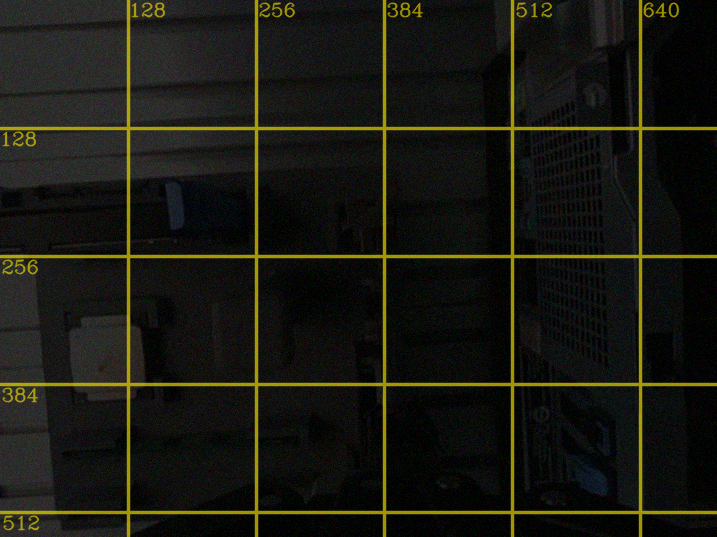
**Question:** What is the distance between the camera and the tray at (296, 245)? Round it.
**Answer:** Approximately 37cm

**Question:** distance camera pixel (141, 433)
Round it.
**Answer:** Approximately 38cm

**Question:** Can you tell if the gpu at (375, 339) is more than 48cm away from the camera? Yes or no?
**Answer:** No

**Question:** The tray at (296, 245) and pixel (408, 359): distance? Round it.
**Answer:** Approximately 10cm

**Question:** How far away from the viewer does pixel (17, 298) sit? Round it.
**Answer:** Approximately 38cm

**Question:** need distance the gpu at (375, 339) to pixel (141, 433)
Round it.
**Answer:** Approximately 17cm

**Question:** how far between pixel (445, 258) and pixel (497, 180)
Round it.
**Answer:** Approximately 6cm

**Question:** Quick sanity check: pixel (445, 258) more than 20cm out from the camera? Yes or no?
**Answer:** Yes

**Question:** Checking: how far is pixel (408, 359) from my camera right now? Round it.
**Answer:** Approximately 38cm

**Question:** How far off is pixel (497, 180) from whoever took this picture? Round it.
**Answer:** Approximately 36cm

